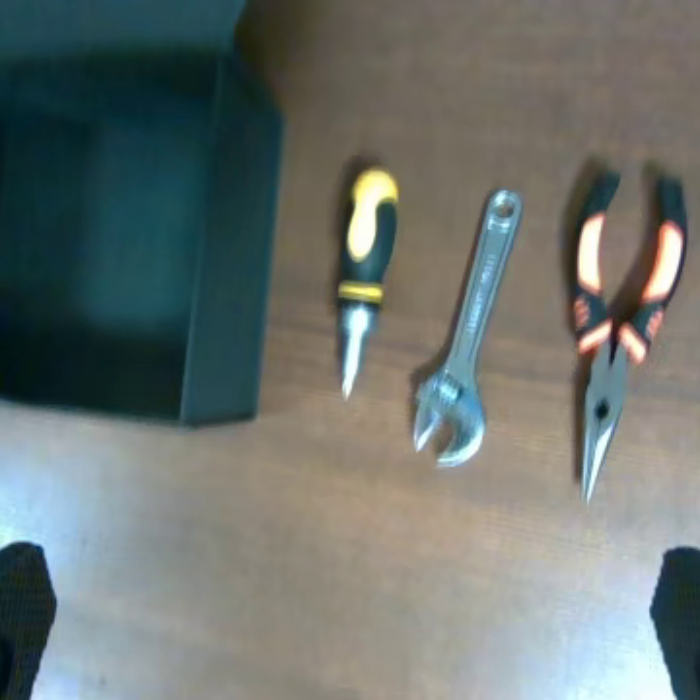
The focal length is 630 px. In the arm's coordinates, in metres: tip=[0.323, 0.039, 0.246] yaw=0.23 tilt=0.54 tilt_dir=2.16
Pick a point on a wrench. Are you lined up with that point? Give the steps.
Wrench: at (450, 405)
Going straight down, the gripper lands at: (451, 448)
Gap right in the picture ≈ -0.001 m
Gap up in the picture ≈ 0.024 m
Picture right, in the arm's axes = (cos(yaw), sin(yaw)) = (cos(0.23), sin(0.23)) = (0.974, 0.228)
Picture up, in the arm's axes = (-sin(yaw), cos(yaw)) = (-0.228, 0.974)
Move = gap right * picture right + gap up * picture up = -0.001 * (0.974, 0.228) + 0.024 * (-0.228, 0.974) = (-0.006, 0.023) m
New position = tip + move = (0.323, 0.039) + (-0.006, 0.023) = (0.317, 0.062) m
Distance to move = sqrt((-0.006)^2 + 0.023^2) = 0.024 m
Lined up (within 0.02 m)? 0.024 >= 0.02, so no
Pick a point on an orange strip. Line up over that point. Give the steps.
Orange strip: at (665, 269)
Going straight down, the gripper lands at: (451, 448)
Gap right in the picture ≈ 0.107 m
Gap up in the picture ≈ 0.092 m
Picture right, in the arm's axes = (cos(yaw), sin(yaw)) = (cos(0.23), sin(0.23)) = (0.974, 0.228)
Picture up, in the arm's axes = (-sin(yaw), cos(yaw)) = (-0.228, 0.974)
Move = gap right * picture right + gap up * picture up = 0.107 * (0.974, 0.228) + 0.092 * (-0.228, 0.974) = (0.083, 0.114) m
New position = tip + move = (0.323, 0.039) + (0.083, 0.114) = (0.406, 0.153) m
Distance to move = sqrt(0.083^2 + 0.114^2) = 0.141 m
Lined up before moving (within 0.02 m)? 0.141 >= 0.02, so no
